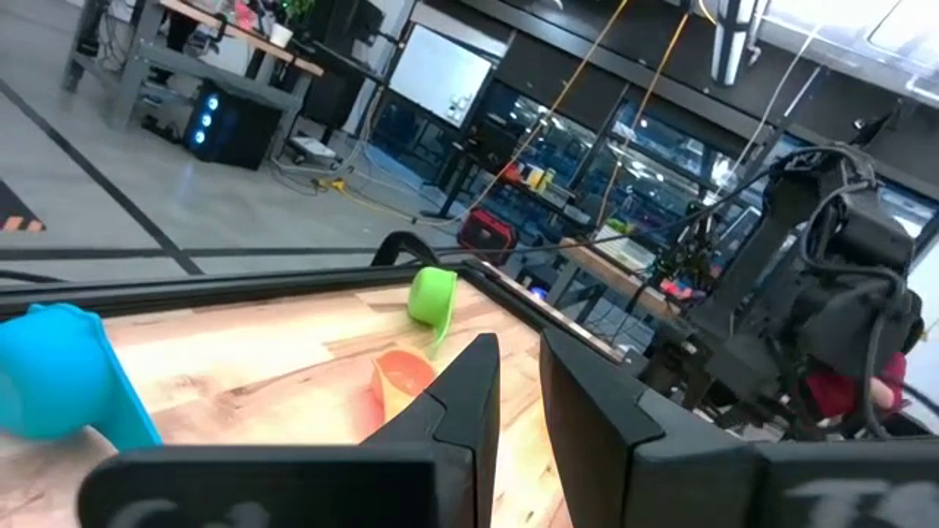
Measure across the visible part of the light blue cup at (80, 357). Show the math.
Physical span ≈ 6.0 cm
Edges: (80, 310), (80, 430)
Span in pixels = 430 - 310 = 120 px
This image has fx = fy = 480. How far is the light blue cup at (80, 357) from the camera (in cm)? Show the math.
Depth = focal length * physical span / span in pixels = 480 * 6.0 / 120 = 24.0 cm
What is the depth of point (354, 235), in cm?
338.2
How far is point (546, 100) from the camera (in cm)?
431.4
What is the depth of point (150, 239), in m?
2.08
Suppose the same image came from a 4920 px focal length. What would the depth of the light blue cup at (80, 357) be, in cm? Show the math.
Depth = focal length * physical span / span in pixels = 4920 * 6.0 / 120 = 246.0 cm
